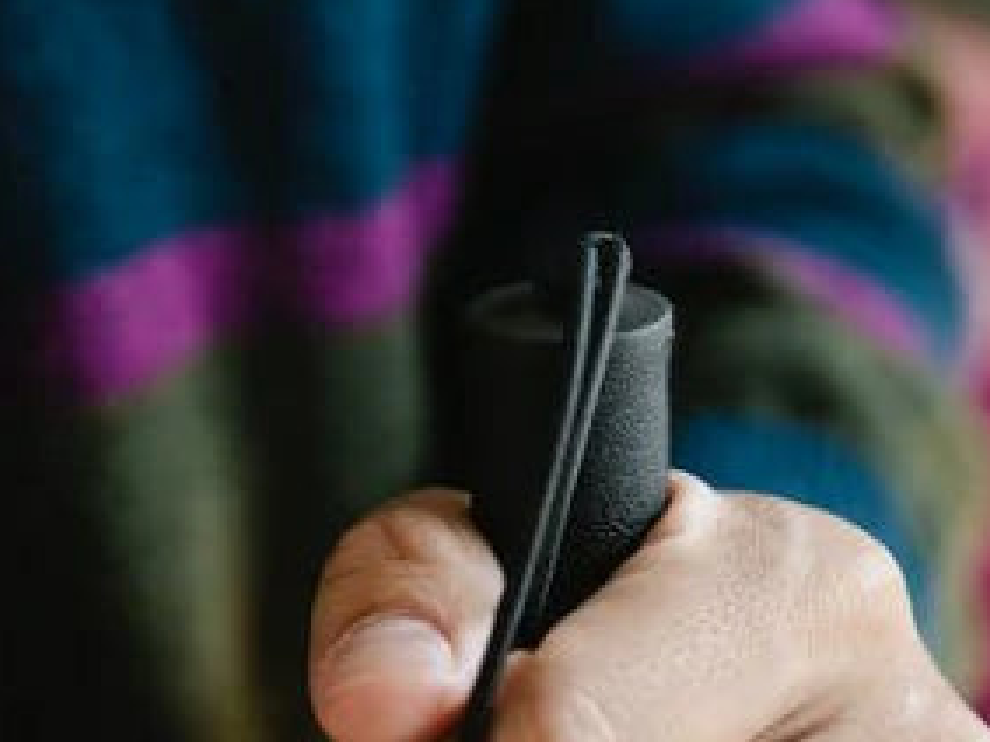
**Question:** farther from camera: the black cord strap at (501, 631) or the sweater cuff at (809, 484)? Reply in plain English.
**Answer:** The sweater cuff is the farther one.

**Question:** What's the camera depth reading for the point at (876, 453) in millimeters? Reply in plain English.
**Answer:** It's about 946 mm away.

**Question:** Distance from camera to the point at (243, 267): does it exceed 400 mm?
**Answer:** Yes

